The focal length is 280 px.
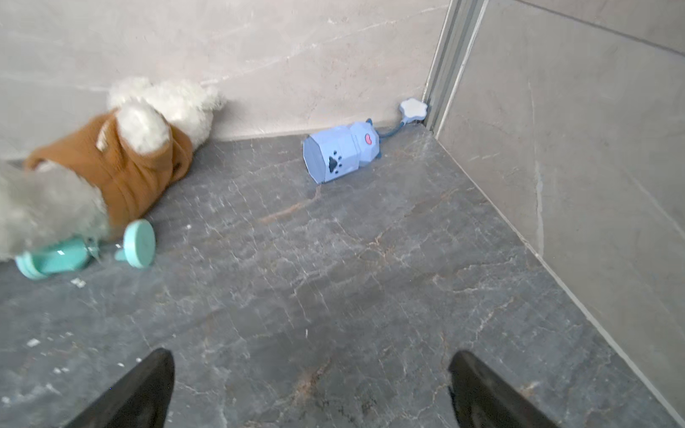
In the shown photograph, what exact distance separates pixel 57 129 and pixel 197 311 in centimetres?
36.5

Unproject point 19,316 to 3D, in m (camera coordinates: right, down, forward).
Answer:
(-0.285, 0.084, 0.225)

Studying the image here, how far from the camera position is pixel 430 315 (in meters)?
0.27

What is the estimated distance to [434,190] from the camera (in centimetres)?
39.0

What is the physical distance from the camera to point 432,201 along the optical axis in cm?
37.5

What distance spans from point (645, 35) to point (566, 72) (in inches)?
2.54

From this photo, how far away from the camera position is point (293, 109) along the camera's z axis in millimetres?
456

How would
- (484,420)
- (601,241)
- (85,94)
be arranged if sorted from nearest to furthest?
1. (484,420)
2. (601,241)
3. (85,94)

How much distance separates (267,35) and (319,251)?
0.29m

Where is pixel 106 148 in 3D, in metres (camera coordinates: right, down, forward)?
(-0.219, -0.057, 0.239)

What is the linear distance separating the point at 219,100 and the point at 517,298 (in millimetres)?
399

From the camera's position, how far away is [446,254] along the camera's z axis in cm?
32.2

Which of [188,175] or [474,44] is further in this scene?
[474,44]

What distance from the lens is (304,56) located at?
40.7cm

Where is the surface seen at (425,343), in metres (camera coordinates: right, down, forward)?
(0.069, 0.104, 0.257)

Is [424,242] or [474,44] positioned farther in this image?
[474,44]

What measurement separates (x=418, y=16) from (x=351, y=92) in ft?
0.45

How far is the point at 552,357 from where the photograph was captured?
26.4 cm

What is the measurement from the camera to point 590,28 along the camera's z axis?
11.99 inches

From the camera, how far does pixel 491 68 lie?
41.7cm

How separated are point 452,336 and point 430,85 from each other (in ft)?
1.28

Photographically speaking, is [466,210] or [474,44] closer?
[466,210]

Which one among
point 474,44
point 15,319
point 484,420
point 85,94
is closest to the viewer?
point 484,420
